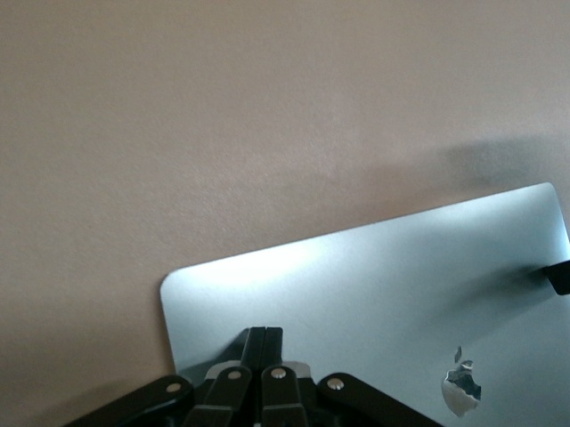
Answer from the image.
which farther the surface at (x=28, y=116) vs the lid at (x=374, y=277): The lid at (x=374, y=277).
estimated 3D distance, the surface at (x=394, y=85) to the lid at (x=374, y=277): 130 millimetres.
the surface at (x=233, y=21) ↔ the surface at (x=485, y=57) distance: 209 millimetres.
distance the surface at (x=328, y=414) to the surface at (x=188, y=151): 130 millimetres.
